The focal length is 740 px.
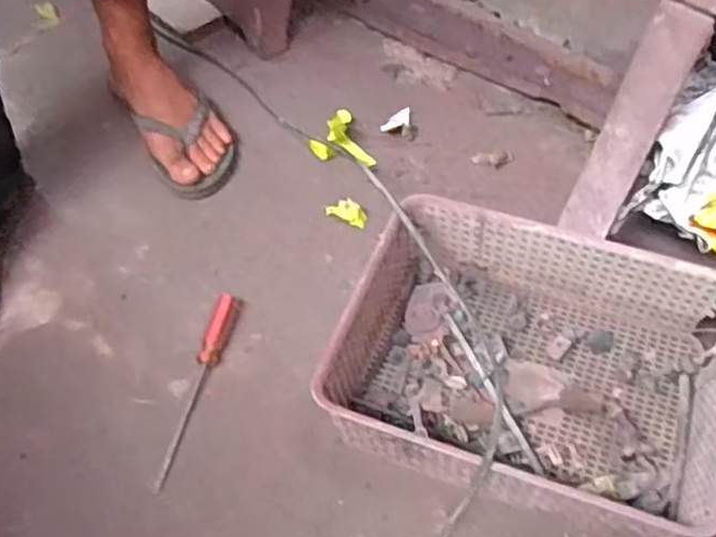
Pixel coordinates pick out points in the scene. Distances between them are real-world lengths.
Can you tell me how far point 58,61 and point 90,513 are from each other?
0.68 metres

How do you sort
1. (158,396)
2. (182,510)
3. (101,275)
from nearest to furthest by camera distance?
1. (182,510)
2. (158,396)
3. (101,275)

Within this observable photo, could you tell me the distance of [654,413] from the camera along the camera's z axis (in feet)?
2.32

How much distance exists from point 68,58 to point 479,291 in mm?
690

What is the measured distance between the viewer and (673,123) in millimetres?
695

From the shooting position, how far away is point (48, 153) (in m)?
0.97

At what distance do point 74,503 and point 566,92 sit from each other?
769 millimetres

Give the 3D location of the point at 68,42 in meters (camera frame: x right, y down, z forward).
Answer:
(-0.419, -0.327, 1.104)

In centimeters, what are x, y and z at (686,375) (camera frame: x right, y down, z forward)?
(32.9, 10.7, 72.1)

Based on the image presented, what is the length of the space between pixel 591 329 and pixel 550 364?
63 mm

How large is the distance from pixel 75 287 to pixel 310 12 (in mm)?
551

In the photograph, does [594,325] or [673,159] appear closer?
[673,159]

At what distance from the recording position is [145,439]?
2.351 ft

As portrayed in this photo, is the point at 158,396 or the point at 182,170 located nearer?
the point at 158,396

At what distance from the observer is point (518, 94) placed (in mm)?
1007

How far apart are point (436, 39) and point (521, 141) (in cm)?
22.8

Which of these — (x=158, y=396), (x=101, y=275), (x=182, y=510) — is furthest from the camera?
(x=101, y=275)

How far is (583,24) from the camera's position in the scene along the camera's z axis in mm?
996

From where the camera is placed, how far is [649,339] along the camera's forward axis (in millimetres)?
756

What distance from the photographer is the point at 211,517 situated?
0.67 m

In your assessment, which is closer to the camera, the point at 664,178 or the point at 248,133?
the point at 664,178

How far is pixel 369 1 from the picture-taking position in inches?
44.30

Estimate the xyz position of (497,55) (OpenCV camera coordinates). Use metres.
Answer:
(0.199, -0.300, 1.047)
